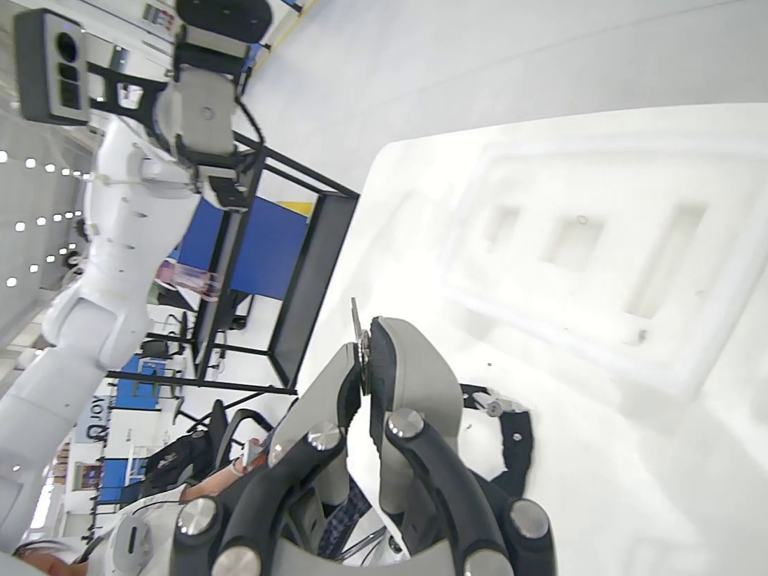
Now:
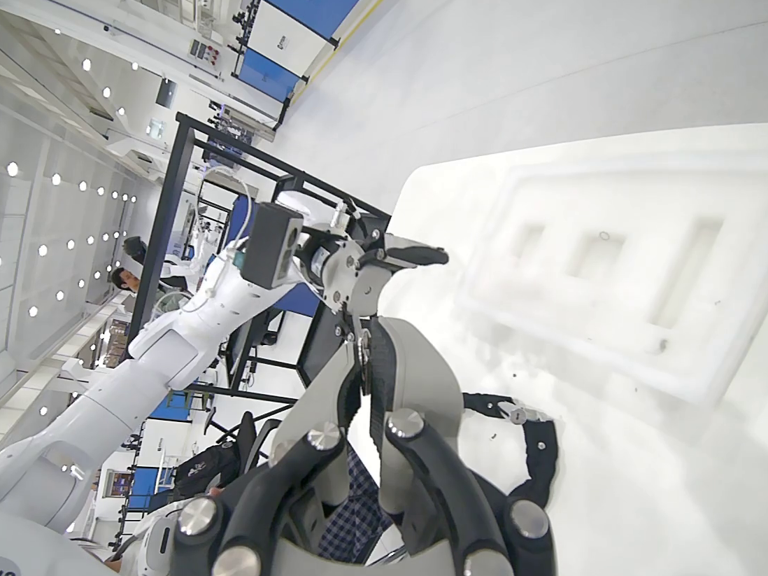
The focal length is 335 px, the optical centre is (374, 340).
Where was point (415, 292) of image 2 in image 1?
[387, 277]
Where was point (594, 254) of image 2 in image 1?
[572, 239]
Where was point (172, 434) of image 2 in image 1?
[141, 424]
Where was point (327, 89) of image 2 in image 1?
[291, 58]
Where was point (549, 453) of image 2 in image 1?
[525, 444]
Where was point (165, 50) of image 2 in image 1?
[115, 15]
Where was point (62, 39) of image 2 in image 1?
[3, 4]
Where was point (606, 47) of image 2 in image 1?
[580, 21]
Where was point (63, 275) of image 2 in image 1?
[13, 260]
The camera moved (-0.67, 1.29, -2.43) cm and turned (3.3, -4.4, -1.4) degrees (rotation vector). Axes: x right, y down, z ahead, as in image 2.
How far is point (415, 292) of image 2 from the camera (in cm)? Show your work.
Same point in image 1: (387, 277)
Lens distortion: small
Corrected for the turn = (387, 277) rotated by (-3.3, 4.4, 1.4) degrees = (414, 297)
Disparity in y = 297 - 292 = 5 px, too small to triangulate
Depth by eye ≈ 63.6 cm
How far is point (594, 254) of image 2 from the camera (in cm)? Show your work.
Same point in image 1: (572, 239)
Lens distortion: too large to triangulate
Depth by eye ≈ 34.3 cm
